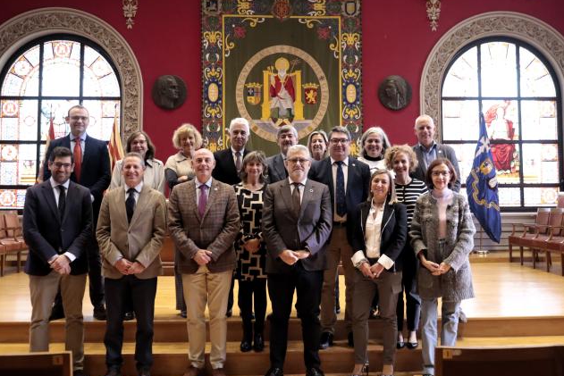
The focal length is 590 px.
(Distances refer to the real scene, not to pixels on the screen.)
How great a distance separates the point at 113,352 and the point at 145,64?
23.1 ft

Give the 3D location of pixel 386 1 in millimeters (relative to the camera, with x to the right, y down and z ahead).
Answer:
(1817, -3243, 10035)

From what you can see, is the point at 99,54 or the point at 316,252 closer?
the point at 316,252

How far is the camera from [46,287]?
148 inches

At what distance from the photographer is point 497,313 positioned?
475 centimetres

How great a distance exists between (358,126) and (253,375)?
640 cm

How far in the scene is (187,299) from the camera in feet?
12.7

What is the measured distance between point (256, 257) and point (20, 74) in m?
7.97

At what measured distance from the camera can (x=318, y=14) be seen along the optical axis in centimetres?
1001

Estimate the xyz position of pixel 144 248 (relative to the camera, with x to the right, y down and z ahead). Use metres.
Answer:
(-0.86, 0.38, 3.78)

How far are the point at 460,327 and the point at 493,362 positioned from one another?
250 centimetres

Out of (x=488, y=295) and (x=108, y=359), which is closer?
(x=108, y=359)

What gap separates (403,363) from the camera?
4173 millimetres

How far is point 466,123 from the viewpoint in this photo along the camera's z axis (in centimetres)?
1018

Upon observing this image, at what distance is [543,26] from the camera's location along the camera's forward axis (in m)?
10.0

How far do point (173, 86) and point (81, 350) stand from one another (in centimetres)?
671

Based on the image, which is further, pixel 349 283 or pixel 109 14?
pixel 109 14

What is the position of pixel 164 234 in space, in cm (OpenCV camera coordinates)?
(-74, 29, 385)

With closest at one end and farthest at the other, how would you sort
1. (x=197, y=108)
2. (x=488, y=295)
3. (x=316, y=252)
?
(x=316, y=252), (x=488, y=295), (x=197, y=108)

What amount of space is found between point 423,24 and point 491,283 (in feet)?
17.4

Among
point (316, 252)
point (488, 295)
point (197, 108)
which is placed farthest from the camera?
point (197, 108)

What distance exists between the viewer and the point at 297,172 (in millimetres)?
3793

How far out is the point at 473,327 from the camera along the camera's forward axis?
15.0 ft
